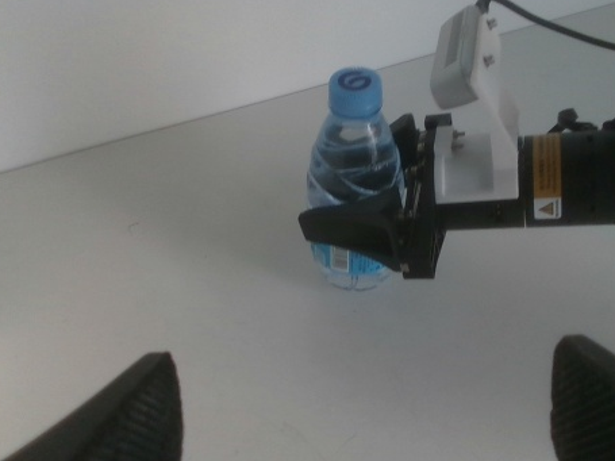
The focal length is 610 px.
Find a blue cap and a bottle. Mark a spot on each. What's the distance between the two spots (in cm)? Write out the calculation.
Blue cap: pixel (354, 83), depth ~ 35.3 cm
Bottle: pixel (354, 169), depth ~ 37.0 cm
Difference in the image plane ~ 4.8 cm
Depth difference = 37.0 - 35.3 = 1.7 cm
Straight-line distance = sqrt(difference in the image plane**2 + depth difference**2) = sqrt(4.8**2 + 1.7**2) = 5.1 cm
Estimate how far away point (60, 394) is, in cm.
42.7
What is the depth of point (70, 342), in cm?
45.5
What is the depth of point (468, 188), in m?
0.363
